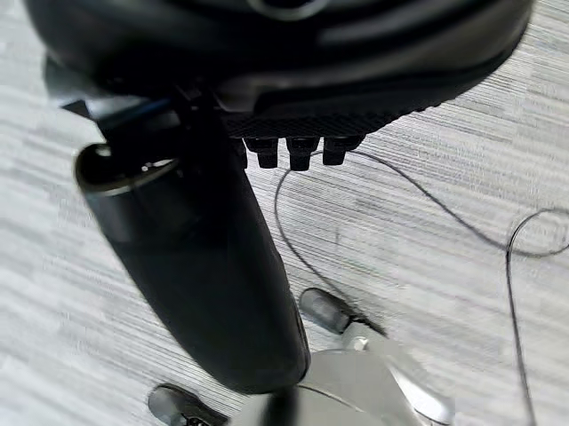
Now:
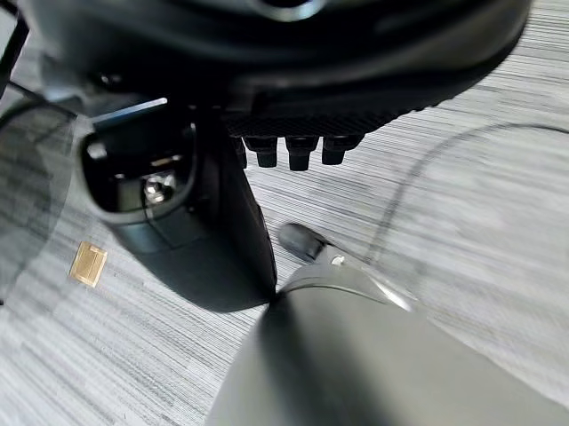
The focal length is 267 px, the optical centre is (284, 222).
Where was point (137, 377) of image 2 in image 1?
out of view
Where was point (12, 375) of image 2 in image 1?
out of view
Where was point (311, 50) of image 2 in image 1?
on the gripper
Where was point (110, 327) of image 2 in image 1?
out of view
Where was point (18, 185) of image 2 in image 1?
out of view
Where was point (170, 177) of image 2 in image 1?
moved
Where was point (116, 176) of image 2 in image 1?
on the gripper
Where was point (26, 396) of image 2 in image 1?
out of view
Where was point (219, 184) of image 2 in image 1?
on the gripper
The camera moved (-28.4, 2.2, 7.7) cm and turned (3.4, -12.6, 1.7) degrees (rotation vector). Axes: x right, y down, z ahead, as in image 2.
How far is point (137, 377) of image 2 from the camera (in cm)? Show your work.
Same point in image 1: out of view, so can't triangulate
Depth by eye: about 70.4 cm
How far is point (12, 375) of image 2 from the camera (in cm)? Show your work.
Same point in image 1: out of view, so can't triangulate
Depth by eye: about 86.3 cm
